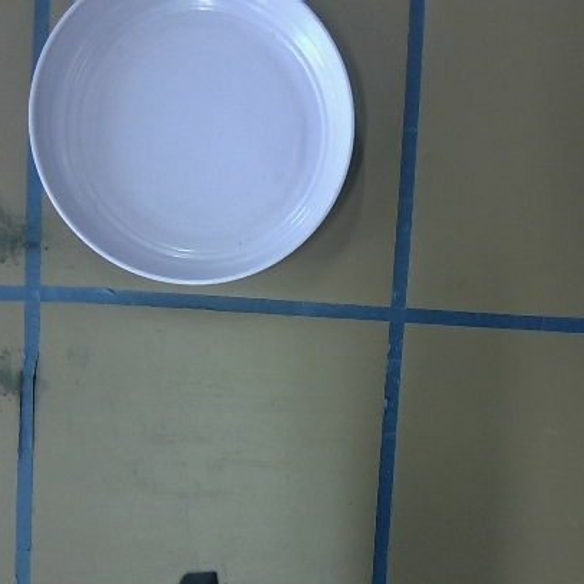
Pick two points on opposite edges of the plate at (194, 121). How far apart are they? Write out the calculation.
Physical size ≈ 19.5 cm
Edges: (30, 142), (352, 142)
Apparent size = 352 − 30 = 322 px
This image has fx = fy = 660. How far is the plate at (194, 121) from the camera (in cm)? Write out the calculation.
Distance from the camera = focal length × physical size ÷ apparent size = 660 × 19.5 ÷ 322 = 40.0 cm
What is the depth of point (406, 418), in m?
0.45
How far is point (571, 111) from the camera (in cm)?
43.5
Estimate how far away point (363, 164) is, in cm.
43.4
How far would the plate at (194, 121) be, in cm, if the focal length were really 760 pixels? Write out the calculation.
Distance from the camera = focal length × physical size ÷ apparent size = 760 × 19.5 ÷ 322 = 46.0 cm
